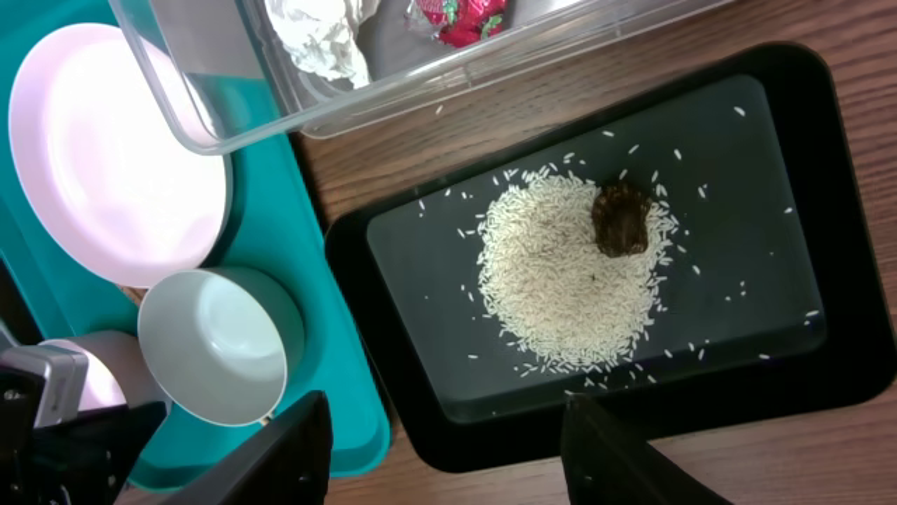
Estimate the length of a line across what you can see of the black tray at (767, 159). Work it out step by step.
Physical size ≈ 26.9 cm
Edge pixels: (362, 333), (860, 212)
Apparent size = √((860 − 362)² + (333 − 212)²) = 512 px
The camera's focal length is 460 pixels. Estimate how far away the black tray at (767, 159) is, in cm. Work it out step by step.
Distance = focal length × physical size ÷ apparent size = 460 × 26.9 ÷ 512 = 24.2 cm
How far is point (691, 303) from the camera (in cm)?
27.3
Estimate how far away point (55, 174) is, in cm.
35.1
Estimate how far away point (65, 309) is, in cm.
40.6
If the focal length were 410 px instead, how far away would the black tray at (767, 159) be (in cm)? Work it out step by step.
Distance = focal length × physical size ÷ apparent size = 410 × 26.9 ÷ 512 = 21.5 cm
